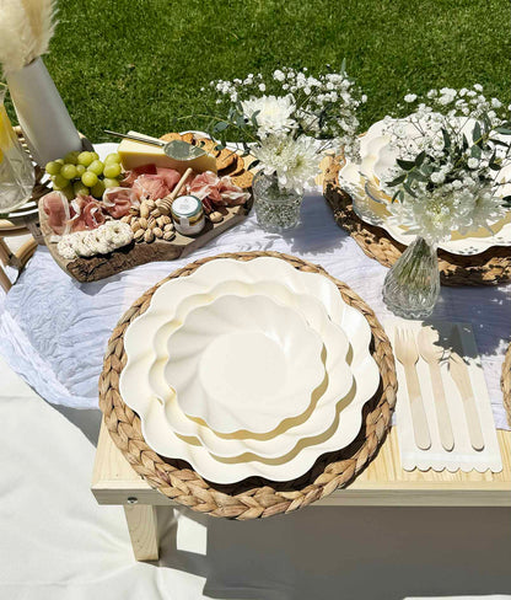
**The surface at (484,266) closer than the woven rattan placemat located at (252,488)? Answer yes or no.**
no

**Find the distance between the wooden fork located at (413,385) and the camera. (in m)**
0.967m

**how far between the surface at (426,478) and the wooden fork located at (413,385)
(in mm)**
106mm

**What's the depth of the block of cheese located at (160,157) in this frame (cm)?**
115.6cm

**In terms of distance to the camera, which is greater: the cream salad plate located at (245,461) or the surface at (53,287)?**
the surface at (53,287)

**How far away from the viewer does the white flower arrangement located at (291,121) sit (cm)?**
96.6cm

